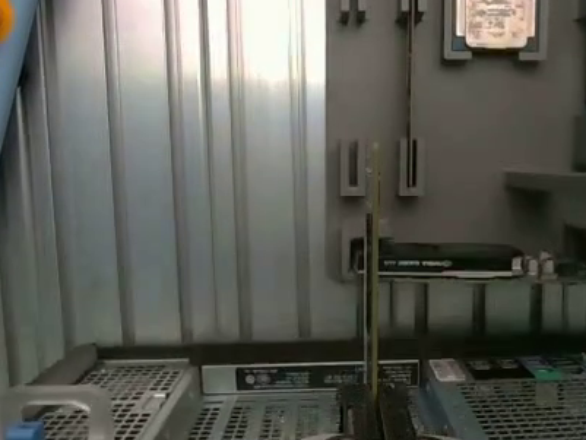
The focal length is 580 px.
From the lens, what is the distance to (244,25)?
374 mm

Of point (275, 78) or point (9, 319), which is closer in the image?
point (275, 78)

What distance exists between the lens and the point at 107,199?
1.279 ft

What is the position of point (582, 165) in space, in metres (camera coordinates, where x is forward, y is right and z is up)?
(0.349, 0.183, 0.034)

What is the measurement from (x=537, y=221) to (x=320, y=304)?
0.154 metres

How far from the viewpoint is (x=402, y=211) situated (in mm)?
369

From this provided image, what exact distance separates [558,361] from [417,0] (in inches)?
9.50

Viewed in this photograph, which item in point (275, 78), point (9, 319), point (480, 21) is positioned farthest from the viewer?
point (9, 319)

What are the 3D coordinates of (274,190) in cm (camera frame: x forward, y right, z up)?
(38.2, -1.2, 1.9)

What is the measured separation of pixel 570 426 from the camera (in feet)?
0.871

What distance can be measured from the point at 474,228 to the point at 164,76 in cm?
22.4

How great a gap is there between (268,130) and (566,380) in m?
0.239

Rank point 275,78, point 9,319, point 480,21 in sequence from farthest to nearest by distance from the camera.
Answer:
point 9,319, point 275,78, point 480,21

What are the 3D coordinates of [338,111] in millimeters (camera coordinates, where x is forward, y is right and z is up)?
(370, 30, 69)

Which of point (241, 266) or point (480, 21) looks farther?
point (241, 266)

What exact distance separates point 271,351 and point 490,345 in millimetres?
145

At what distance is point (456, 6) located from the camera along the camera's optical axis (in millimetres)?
346

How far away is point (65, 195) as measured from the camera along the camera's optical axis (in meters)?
0.391

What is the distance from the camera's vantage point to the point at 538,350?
0.367 metres

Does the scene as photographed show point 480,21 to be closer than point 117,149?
Yes

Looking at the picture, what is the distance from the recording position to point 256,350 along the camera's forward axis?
1.241 ft

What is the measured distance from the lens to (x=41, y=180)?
0.392 meters

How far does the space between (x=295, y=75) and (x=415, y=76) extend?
7.7 cm
